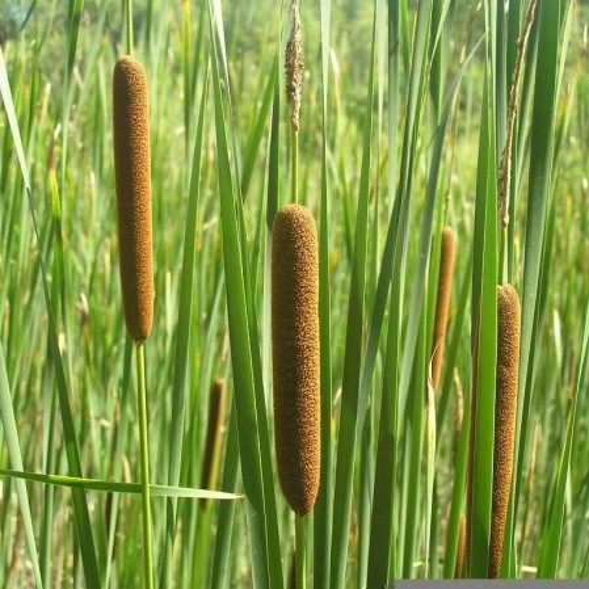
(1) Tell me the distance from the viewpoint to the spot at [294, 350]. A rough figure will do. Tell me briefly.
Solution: The camera is 0.73 metres from the spot at [294, 350].
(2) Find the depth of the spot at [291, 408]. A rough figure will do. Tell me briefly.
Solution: Somewhere near 0.74 metres.
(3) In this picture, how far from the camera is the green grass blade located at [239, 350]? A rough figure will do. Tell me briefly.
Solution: I'd say 0.78 metres.
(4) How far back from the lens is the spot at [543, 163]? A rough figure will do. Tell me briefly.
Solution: It's 0.81 metres away.
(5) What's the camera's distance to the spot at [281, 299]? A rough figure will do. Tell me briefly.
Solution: I'd estimate 0.73 metres.
